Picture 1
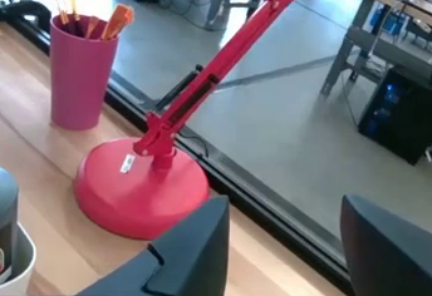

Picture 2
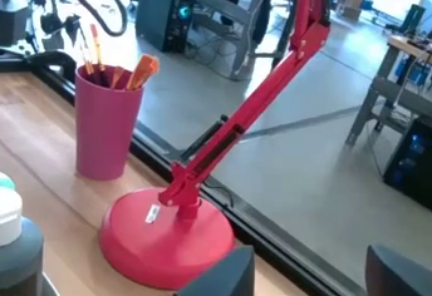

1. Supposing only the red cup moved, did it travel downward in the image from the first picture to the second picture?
Yes
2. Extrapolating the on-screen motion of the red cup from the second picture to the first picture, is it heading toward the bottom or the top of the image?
The top
